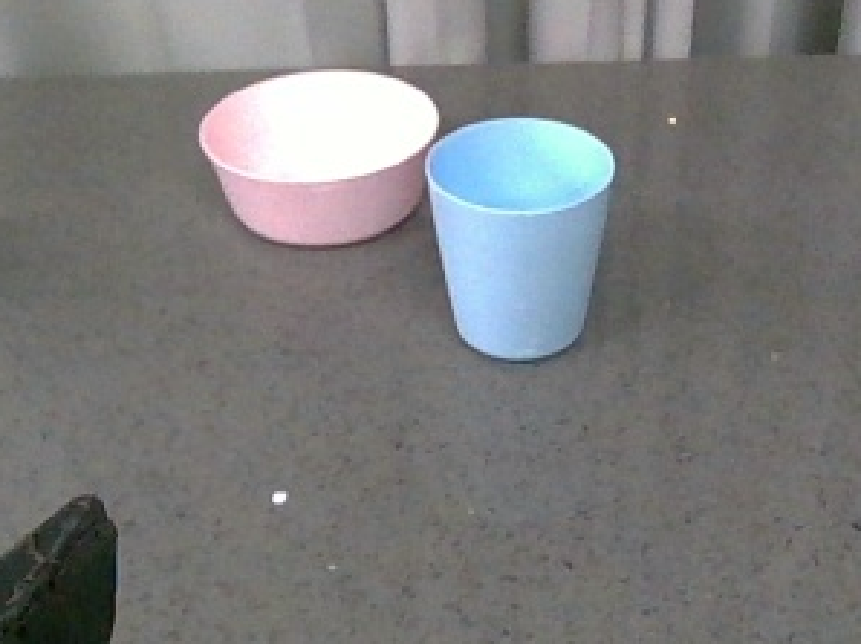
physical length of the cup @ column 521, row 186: 4.1 in
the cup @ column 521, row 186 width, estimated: 2.5 in
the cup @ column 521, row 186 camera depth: 19.9 in
